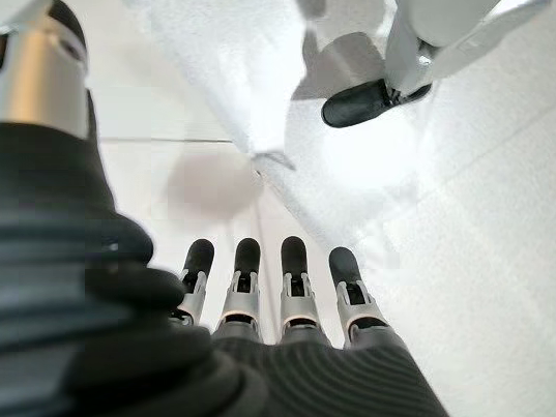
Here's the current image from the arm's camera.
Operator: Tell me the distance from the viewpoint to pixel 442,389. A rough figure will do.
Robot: ~26 in
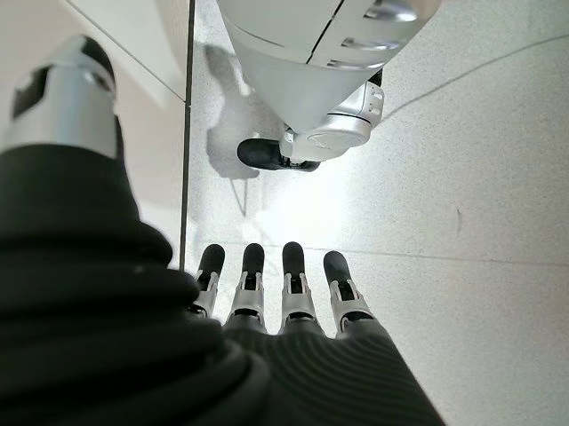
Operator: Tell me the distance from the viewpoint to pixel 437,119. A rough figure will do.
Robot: ~25 in
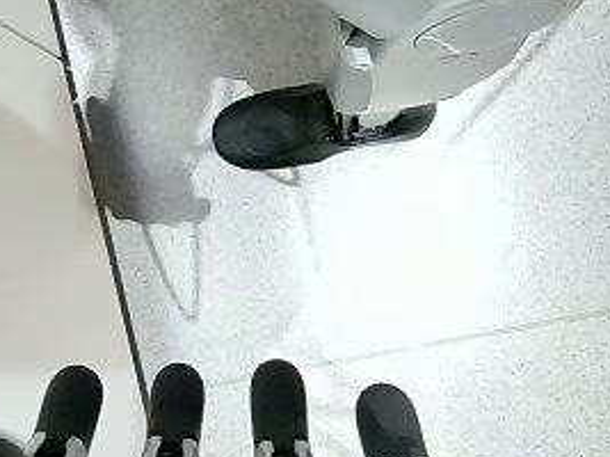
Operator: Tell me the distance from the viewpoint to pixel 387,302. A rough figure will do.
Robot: ~25 in
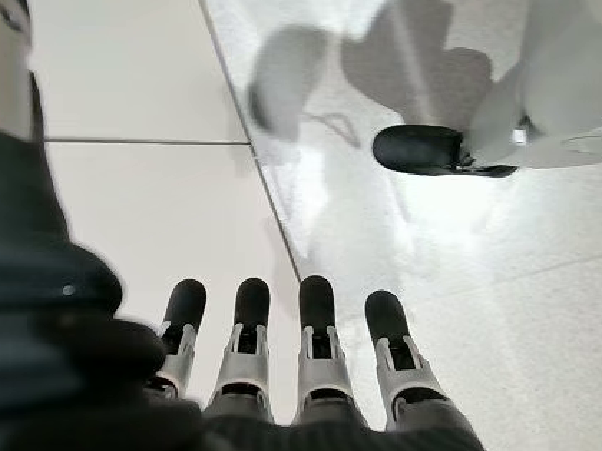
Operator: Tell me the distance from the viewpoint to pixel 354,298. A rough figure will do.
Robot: ~26 in
